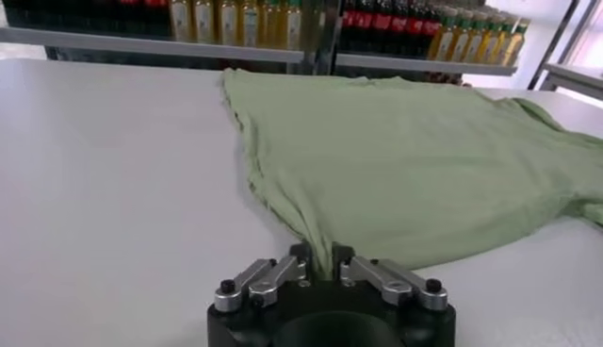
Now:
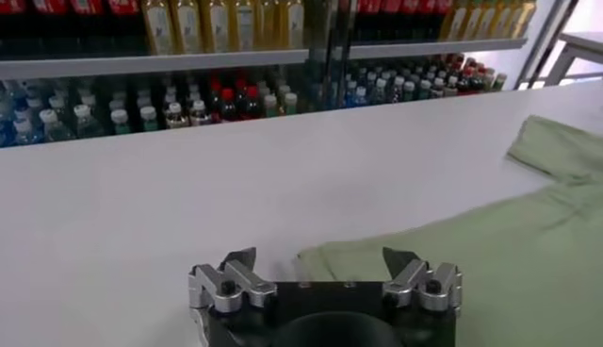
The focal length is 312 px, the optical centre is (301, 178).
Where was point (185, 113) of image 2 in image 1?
hidden
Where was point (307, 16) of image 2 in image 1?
[304, 24]
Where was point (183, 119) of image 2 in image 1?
hidden
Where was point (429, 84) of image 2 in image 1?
hidden
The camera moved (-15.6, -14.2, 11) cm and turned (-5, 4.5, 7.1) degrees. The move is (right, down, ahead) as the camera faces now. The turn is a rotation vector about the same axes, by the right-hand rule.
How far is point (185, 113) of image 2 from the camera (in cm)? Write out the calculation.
Same point in image 1: hidden, so can't triangulate
Estimated depth ≈ 92.8 cm
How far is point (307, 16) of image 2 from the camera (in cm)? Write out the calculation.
Same point in image 1: (304, 24)
Lens distortion: small
With the camera's turn undone = (304, 24) rotated by (5, -4.5, -7.1) degrees = (257, -10)
Disparity in x = 257 - 307 = -50 px
Pixels from centre = 257 - 301 = -44 px
Depth = (focal length * move right - pixels from centre * move ahead) / disparity = (312 * (-15.6) - (-44) * 11) / (-50) = (-4867.2 - (-484)) / (-50) = -4383.2 / (-50) = 87.7 cm
